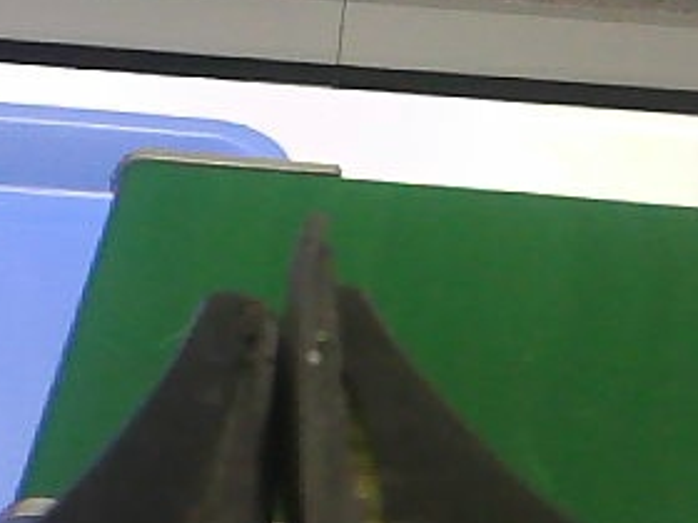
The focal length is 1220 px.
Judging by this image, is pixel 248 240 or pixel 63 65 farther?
pixel 63 65

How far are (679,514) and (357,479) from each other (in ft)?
0.88

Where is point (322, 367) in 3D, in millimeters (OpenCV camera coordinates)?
(-2, 8, 102)

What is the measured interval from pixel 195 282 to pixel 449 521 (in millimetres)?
315

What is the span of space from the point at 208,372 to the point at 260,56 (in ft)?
1.71

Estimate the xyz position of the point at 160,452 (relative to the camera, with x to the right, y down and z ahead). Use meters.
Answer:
(-0.013, 0.013, 0.088)

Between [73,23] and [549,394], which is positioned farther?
[73,23]

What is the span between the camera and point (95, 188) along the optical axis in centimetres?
51.9

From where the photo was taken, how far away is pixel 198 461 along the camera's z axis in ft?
0.28

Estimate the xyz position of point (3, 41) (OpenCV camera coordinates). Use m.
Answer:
(-0.175, -0.111, 0.604)

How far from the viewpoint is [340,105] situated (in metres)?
0.60

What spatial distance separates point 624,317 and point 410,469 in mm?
317

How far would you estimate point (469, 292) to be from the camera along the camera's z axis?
395 millimetres

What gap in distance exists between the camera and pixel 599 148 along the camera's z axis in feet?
1.91

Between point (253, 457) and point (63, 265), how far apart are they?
1.335ft

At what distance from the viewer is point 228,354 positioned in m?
0.10

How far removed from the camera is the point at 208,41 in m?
0.60

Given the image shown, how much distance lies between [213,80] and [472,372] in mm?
288

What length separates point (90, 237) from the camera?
0.50 m

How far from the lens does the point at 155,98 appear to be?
588mm

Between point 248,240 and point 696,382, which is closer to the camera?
point 696,382

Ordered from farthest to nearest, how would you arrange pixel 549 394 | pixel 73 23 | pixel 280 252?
pixel 73 23, pixel 280 252, pixel 549 394

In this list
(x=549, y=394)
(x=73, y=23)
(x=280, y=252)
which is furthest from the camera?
(x=73, y=23)
